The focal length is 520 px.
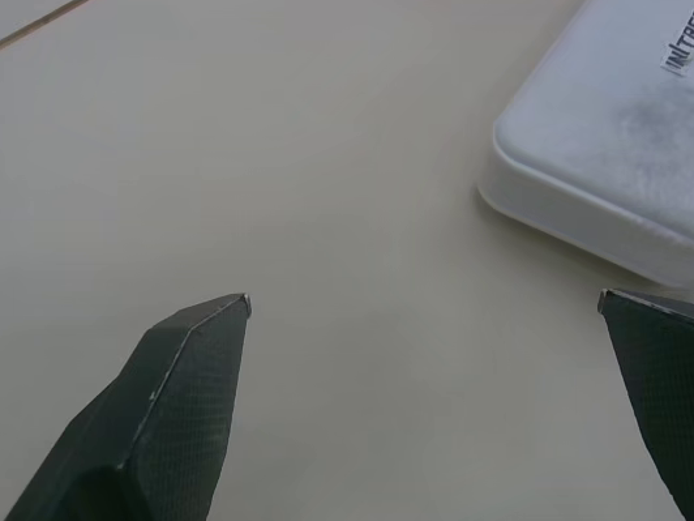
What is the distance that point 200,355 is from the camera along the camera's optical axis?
0.075 metres

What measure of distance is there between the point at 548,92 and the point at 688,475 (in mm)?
133

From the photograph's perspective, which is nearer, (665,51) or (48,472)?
(48,472)

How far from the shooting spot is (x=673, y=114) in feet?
0.538

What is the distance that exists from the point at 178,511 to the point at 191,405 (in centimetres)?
1.3

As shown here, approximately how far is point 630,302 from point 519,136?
83 mm

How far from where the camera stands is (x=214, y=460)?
76 mm

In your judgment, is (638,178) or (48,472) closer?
(48,472)

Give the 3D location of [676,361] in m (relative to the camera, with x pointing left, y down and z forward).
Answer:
(-0.049, 0.015, 0.074)

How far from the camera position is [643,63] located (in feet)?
0.583

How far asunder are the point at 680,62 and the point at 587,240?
3.12 inches

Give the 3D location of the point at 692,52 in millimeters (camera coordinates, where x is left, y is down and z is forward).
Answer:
(-125, -76, 181)

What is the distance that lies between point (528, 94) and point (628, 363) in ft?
0.360

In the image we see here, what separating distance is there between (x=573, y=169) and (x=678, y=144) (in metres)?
0.038

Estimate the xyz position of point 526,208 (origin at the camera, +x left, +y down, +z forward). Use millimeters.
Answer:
(-58, -17, 164)

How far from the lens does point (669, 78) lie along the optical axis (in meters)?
0.173

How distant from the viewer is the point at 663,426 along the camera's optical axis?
0.249 ft

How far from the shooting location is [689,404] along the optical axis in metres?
0.070

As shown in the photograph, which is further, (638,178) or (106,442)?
(638,178)

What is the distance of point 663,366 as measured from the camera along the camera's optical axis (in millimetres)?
77

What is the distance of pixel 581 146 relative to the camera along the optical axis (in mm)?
156
